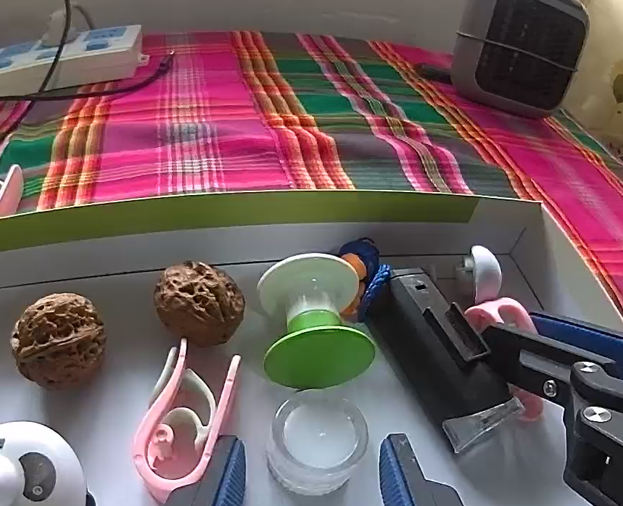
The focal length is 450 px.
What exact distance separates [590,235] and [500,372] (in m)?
0.172

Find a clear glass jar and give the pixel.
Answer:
[317, 440]

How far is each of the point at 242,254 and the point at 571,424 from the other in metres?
0.126

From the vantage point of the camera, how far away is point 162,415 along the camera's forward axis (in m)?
0.109

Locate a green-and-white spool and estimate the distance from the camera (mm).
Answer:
(315, 324), 127 mm

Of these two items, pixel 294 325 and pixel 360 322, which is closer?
pixel 294 325

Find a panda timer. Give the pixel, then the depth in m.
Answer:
(14, 494), 0.081 m

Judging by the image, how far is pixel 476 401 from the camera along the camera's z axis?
4.92 inches

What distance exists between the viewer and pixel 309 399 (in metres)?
0.117

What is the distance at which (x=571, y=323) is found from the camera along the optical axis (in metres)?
0.140

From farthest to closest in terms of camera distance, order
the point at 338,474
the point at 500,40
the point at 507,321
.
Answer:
the point at 500,40 → the point at 507,321 → the point at 338,474

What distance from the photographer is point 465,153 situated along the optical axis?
0.924ft

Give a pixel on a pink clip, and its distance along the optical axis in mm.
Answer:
(181, 422), 115 mm

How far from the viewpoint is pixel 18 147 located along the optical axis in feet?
0.725

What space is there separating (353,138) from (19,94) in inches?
9.79

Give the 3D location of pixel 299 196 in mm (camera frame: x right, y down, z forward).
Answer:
(-4, -20, 158)

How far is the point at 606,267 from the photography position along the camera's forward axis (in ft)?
0.740

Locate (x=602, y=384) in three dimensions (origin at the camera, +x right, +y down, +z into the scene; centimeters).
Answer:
(7.4, 3.0, 9.2)

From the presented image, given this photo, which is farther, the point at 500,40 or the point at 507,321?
the point at 500,40

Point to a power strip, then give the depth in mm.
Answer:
(104, 61), 288 mm

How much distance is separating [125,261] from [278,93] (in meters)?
0.194

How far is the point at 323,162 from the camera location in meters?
0.241
